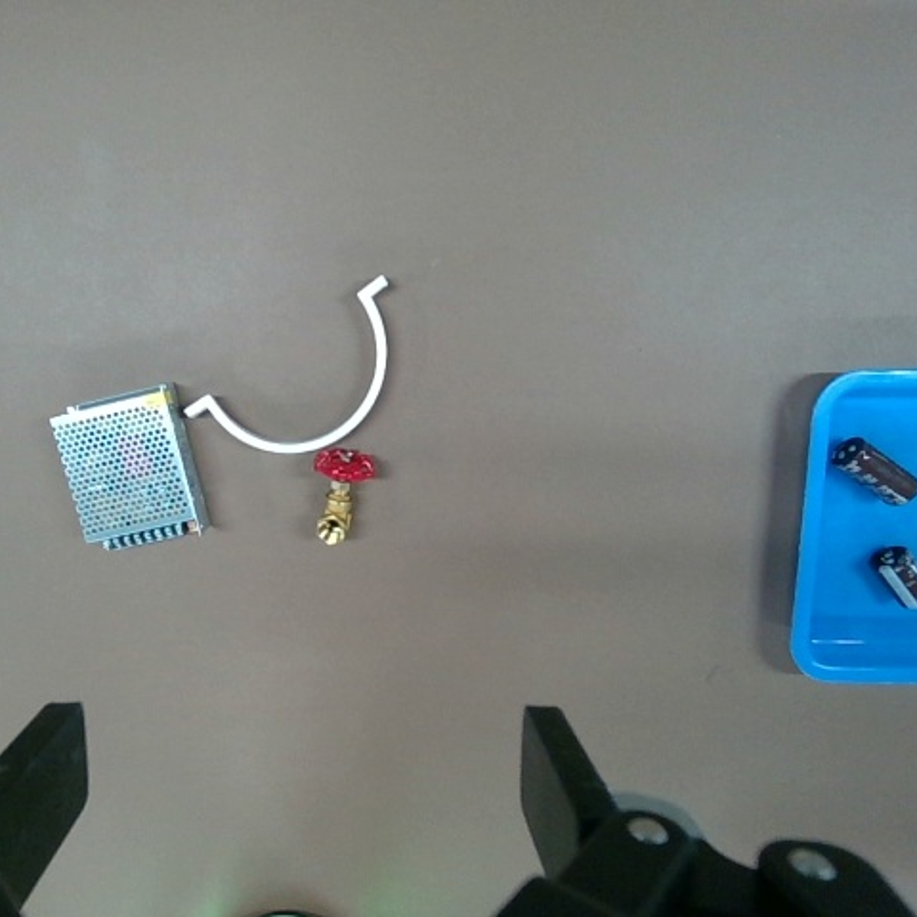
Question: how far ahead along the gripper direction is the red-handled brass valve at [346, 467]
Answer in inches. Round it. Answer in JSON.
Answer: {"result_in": 17}

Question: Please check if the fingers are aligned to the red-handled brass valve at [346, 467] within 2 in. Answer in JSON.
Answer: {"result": true}

